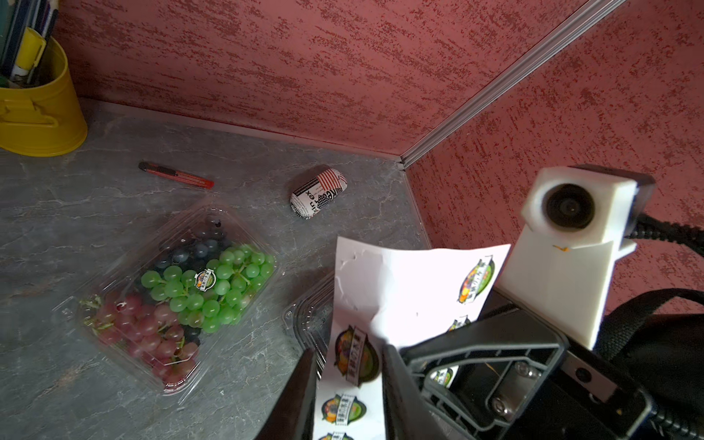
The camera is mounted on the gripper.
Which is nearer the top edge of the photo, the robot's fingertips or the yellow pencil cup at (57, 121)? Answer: The yellow pencil cup at (57, 121) is nearer the top of the photo than the robot's fingertips.
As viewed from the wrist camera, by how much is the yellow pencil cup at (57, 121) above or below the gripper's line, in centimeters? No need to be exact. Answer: In tool coordinates, the vertical delta from the gripper's pointing axis to the yellow pencil cup at (57, 121) is 5 cm up.
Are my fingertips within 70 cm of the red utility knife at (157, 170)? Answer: yes
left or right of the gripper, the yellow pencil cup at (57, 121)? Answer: In this image, the yellow pencil cup at (57, 121) sits on the gripper's left.
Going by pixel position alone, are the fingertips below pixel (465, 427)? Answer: No.
